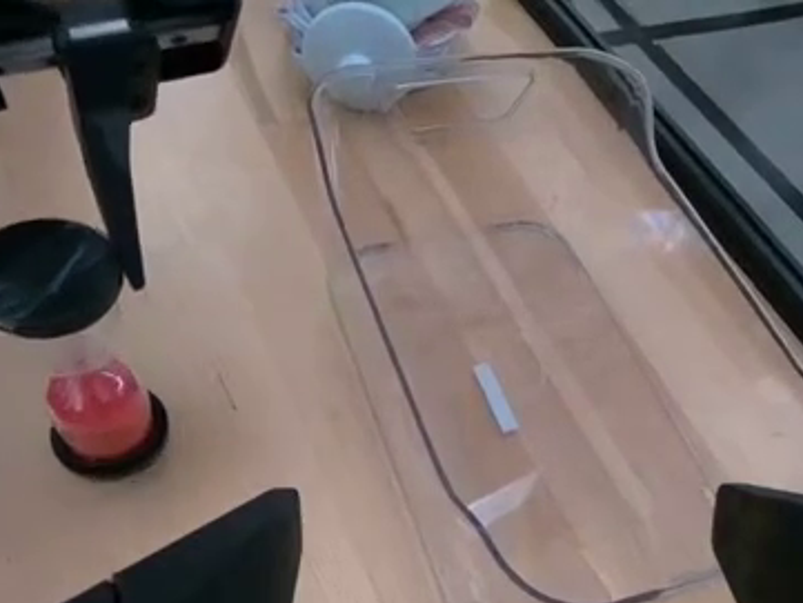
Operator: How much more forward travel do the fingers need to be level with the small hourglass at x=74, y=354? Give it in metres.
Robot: 0.170 metres more.
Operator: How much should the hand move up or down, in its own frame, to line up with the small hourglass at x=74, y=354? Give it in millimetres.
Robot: The gripper's vertical error to the small hourglass at x=74, y=354, expressed in its own frame, is 25 millimetres down.
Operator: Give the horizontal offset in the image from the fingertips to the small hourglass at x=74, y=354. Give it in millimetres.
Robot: 155 millimetres left to line up with the small hourglass at x=74, y=354.
